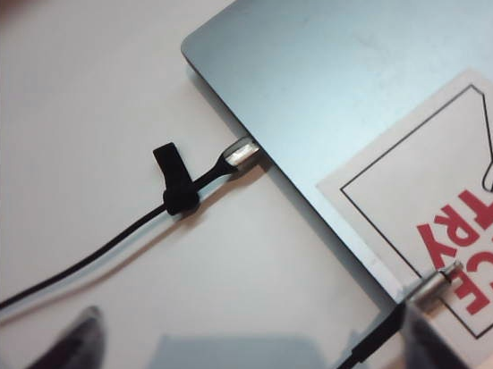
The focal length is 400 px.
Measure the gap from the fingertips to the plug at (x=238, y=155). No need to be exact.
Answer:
Approximately 12 centimeters.
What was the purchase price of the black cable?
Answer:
The purchase price of the cable cannot be determined from the photo.
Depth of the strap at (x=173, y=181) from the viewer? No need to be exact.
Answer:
Its depth is about 22 centimeters.
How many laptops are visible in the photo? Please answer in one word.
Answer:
One
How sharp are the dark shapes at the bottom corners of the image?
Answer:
Blurry and out of focus.
